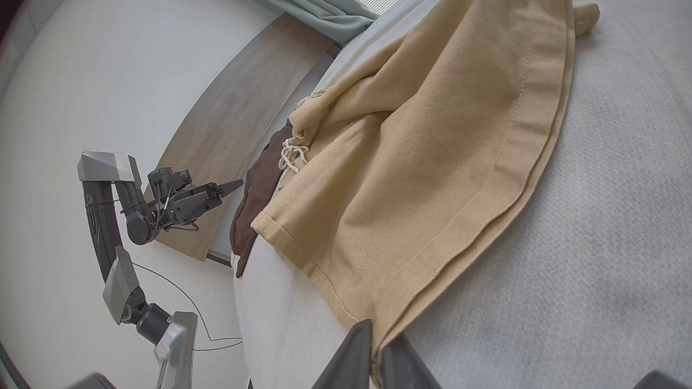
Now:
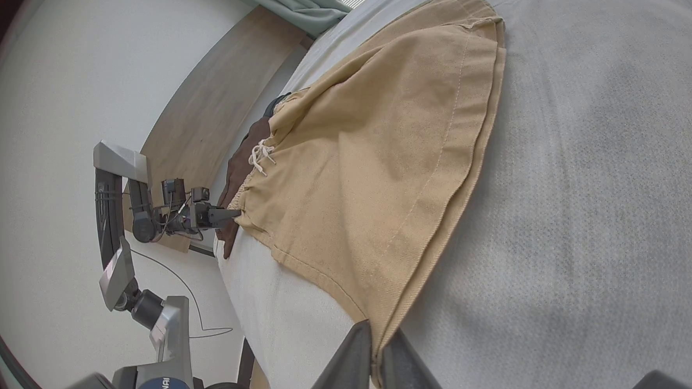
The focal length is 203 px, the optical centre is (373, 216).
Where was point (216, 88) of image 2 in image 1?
[240, 96]
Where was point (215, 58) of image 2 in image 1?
[240, 65]
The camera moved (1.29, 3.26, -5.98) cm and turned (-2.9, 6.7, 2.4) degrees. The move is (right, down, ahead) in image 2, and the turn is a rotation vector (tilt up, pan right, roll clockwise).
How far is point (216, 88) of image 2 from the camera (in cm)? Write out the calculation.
Same point in image 1: (240, 96)
Lens distortion: too large to triangulate
Depth by eye: about 75.1 cm
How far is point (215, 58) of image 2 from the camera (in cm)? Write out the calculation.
Same point in image 1: (240, 65)
Lens distortion: too large to triangulate
Depth by eye: about 71.8 cm
